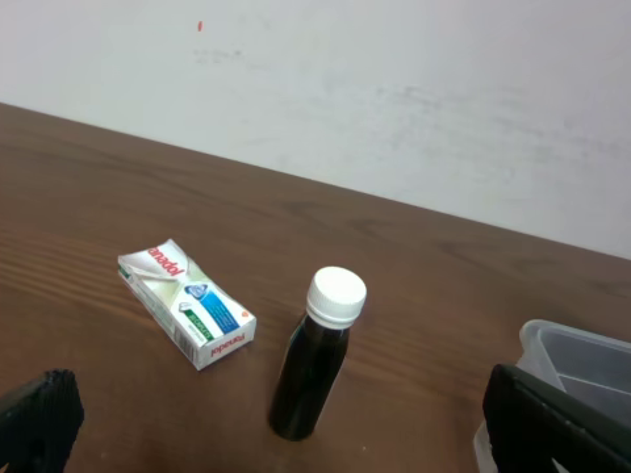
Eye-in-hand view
sideways offset of the smooth white Panadol packet from fingertips (cm) ... left: 4.5
the white cap left/right of gripper ... right
depth of the smooth white Panadol packet (cm) ... 29.5
the white cap forward offset from the gripper tips along the gripper's axis (cm) ... 11.7
